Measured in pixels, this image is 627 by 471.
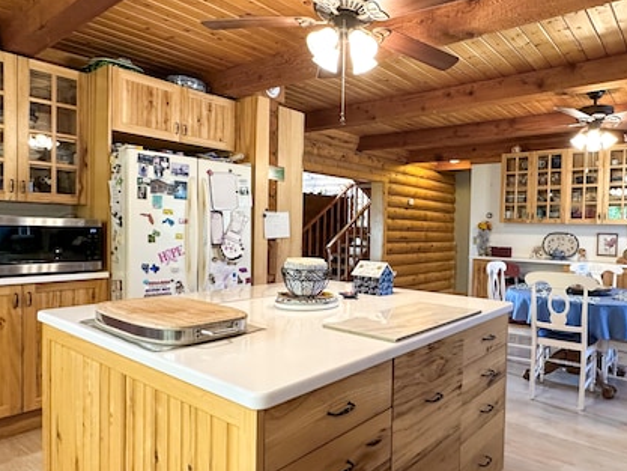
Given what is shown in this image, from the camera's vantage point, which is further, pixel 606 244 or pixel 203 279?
pixel 606 244

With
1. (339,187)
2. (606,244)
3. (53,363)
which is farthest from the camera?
(339,187)

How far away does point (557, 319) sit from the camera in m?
3.34

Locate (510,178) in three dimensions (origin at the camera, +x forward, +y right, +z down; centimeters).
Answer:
(642, 273, -78)

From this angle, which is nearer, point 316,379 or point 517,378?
point 316,379

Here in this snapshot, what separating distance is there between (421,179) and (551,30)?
5075 mm

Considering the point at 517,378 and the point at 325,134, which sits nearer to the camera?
the point at 517,378

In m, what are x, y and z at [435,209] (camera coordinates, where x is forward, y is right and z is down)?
(8.60, 2.25, -0.45)

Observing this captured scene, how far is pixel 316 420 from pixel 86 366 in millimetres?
828

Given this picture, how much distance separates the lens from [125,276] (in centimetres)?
313

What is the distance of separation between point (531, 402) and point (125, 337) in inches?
120

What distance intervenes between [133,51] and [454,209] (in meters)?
6.93

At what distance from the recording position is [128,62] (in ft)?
11.4

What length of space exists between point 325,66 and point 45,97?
198cm

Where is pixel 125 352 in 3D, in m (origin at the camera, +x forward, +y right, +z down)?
(1.26, -0.49, 0.31)

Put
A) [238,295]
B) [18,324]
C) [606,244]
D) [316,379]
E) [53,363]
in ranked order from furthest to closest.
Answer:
[606,244], [18,324], [238,295], [53,363], [316,379]

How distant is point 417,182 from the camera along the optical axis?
811cm

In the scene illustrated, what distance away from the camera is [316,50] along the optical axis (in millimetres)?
2377

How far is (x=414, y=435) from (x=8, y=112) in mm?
3083

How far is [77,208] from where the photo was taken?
357cm

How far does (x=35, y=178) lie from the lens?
328 cm

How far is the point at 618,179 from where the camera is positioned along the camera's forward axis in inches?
218

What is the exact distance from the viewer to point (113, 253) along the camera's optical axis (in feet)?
10.6
